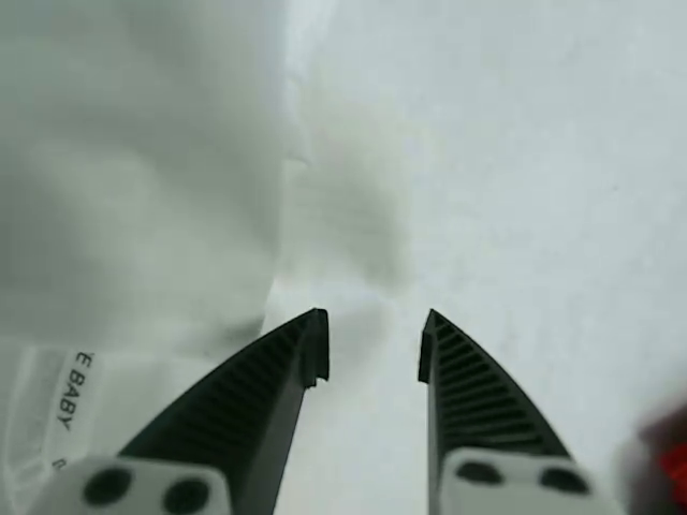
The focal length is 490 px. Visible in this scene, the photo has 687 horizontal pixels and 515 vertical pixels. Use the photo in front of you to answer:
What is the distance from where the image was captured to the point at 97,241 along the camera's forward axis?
0.136 m

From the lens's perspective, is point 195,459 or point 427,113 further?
point 427,113

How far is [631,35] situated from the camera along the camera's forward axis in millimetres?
112

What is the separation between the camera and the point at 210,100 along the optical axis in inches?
4.82

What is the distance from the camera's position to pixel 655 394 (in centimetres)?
14.9

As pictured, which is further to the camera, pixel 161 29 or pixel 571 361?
pixel 571 361

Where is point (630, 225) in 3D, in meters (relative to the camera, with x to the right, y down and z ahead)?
(0.077, -0.007, 0.129)

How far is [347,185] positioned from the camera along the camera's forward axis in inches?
5.04

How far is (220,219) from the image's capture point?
0.135 metres

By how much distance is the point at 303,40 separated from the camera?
0.115 meters

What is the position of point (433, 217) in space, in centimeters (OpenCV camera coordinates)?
(2.6, -0.9, 13.0)

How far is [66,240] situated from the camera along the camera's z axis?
0.136 metres

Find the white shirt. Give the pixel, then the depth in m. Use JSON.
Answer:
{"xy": [141, 161], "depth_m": 0.129}

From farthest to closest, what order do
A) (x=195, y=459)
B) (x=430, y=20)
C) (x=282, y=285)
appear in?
(x=282, y=285) → (x=430, y=20) → (x=195, y=459)

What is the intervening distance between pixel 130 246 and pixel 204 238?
0.068 feet

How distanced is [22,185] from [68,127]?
0.022 metres

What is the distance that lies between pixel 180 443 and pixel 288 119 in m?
0.078

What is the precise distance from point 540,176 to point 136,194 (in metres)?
0.106
